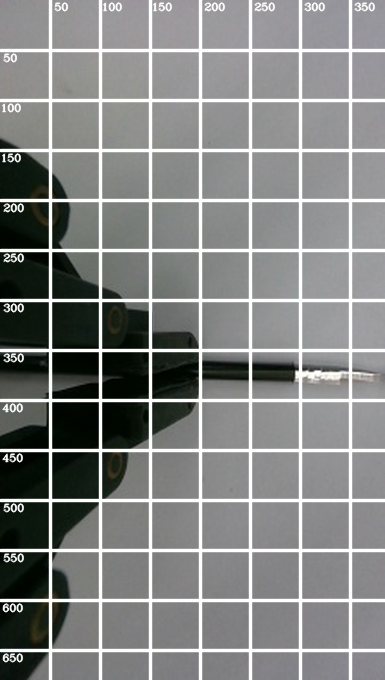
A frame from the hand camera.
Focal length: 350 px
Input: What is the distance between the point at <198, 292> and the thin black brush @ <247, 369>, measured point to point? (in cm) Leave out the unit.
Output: 2.9
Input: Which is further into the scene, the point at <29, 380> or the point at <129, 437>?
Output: point at <29, 380>
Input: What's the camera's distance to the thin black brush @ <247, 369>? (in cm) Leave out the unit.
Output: 10.9
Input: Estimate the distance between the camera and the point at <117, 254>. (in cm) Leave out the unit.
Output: 11.3
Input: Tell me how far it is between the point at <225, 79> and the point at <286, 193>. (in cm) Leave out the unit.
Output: 4.3
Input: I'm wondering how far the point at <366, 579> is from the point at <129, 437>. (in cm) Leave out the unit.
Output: 9.5
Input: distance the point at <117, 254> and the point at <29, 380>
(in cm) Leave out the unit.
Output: 4.8
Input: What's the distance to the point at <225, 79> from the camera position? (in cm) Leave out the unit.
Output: 11.4
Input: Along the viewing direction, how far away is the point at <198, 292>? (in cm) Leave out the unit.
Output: 11.2
